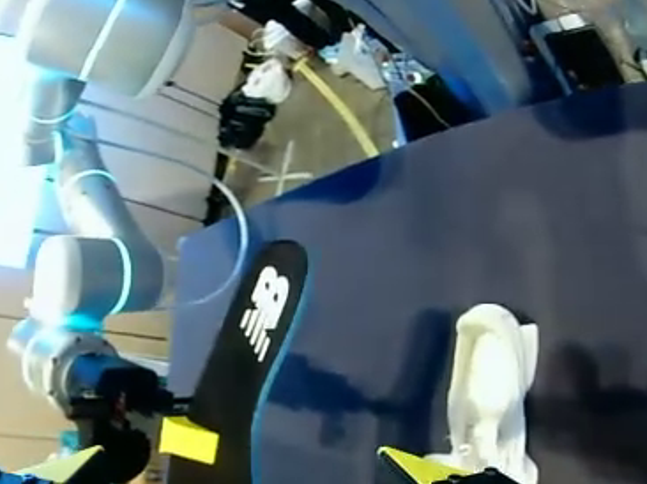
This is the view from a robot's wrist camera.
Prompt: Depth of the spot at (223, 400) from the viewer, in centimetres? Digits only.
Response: 22.0

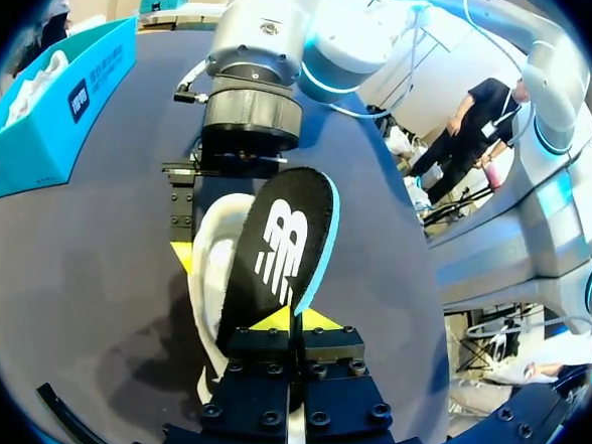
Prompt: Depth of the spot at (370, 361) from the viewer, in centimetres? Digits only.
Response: 24.2

